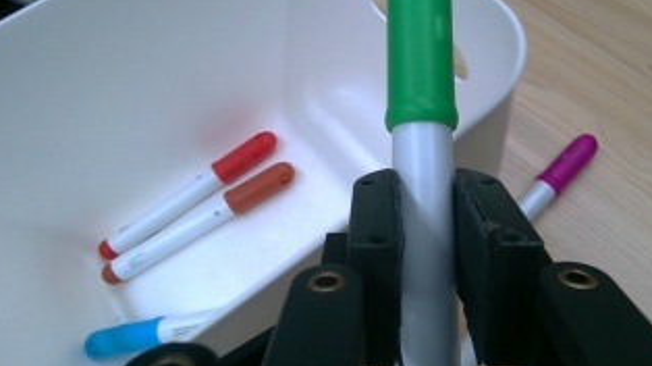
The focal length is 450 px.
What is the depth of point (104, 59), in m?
0.234
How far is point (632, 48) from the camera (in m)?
0.322
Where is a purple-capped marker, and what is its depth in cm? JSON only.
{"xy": [578, 154], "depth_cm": 27.3}
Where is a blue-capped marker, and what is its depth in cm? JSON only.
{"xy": [127, 337], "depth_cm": 25.0}
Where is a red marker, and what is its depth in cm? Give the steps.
Location: (225, 169)
Endpoints: (100, 254), (274, 137)
Size in pixels = sqrt((274 - 100)^2 + (254 - 137)^2) = 210 px
True size: about 13.3 cm
Depth = focal length * true size / size in pixels = 450 * 13.3 / 210 = 28.5 cm
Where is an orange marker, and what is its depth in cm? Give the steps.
Location: (264, 184)
Endpoints: (105, 277), (291, 168)
Size in pixels = sqrt((291 - 105)^2 + (277 - 168)^2) = 216 px
True size: about 13.3 cm
Depth = focal length * true size / size in pixels = 450 * 13.3 / 216 = 27.7 cm
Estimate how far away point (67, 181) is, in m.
0.263
